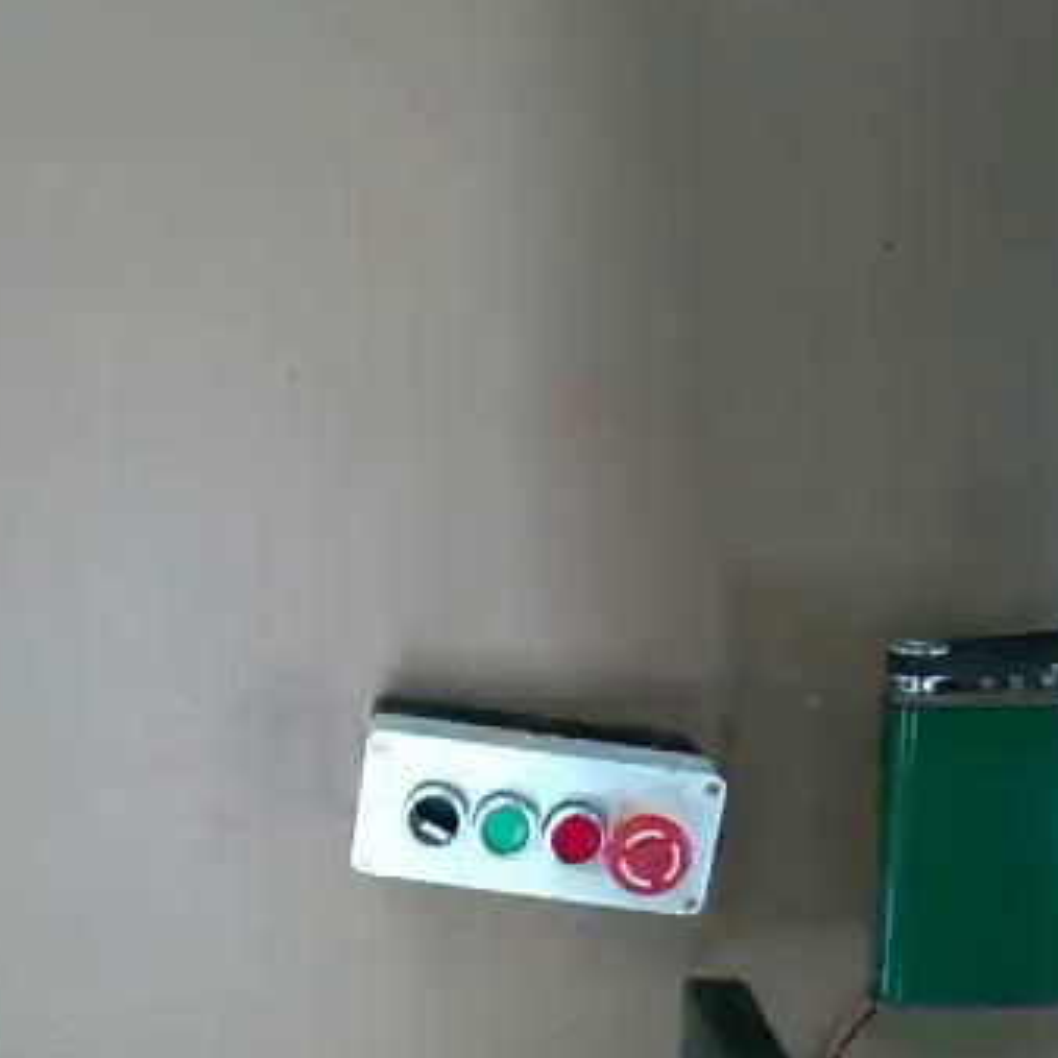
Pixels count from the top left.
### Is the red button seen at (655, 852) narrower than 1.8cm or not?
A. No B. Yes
A

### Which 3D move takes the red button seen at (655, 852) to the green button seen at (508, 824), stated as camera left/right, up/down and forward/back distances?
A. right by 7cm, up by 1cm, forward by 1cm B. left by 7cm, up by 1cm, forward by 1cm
B

